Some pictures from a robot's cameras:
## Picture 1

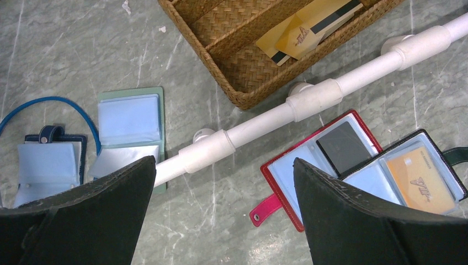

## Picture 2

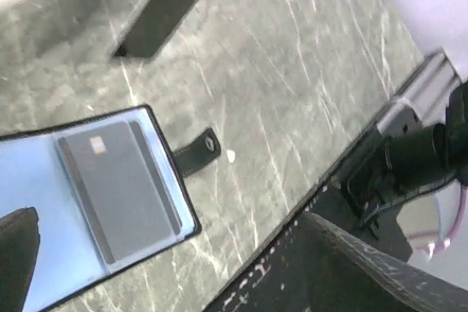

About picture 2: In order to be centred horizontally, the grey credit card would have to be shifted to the right.
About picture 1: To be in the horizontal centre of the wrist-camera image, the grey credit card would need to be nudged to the left.
